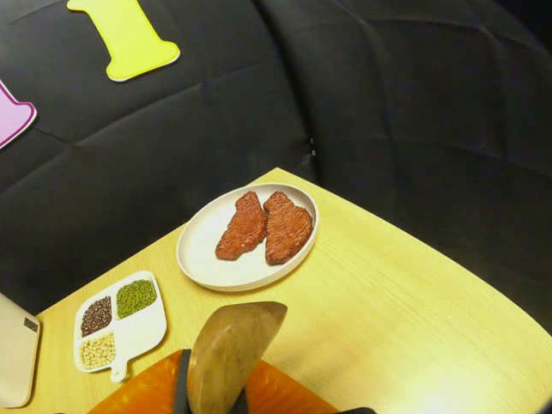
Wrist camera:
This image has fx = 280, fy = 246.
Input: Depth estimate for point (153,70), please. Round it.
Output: 0.47m
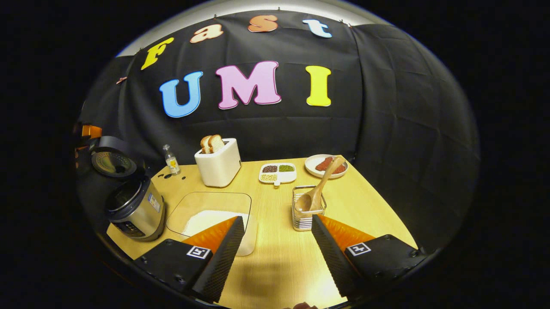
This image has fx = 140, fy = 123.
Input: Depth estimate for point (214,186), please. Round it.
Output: 0.53m
